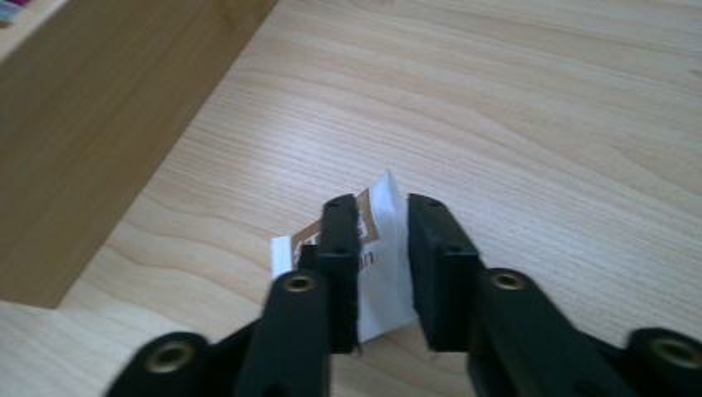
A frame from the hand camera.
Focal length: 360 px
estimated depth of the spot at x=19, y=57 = 11.3 centimeters
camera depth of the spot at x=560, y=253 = 13.8 centimeters
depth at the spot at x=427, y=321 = 8.0 centimeters
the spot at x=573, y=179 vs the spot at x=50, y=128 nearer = the spot at x=50, y=128
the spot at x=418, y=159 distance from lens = 16.4 centimeters
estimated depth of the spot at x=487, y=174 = 15.6 centimeters
